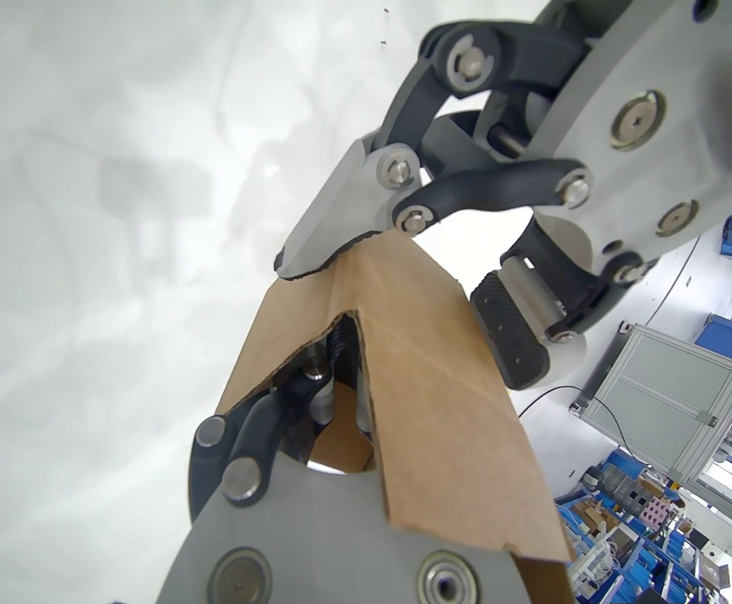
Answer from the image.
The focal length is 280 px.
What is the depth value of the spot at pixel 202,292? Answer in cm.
About 23.3 cm from the camera.
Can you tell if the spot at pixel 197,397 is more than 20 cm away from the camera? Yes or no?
Yes
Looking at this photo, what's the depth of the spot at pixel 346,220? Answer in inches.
It's 3.1 in away.
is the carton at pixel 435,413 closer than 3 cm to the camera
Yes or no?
No
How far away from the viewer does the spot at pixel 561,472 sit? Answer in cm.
320.9 cm.
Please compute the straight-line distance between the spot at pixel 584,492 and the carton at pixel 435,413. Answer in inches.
Somewhere around 246.4 in.
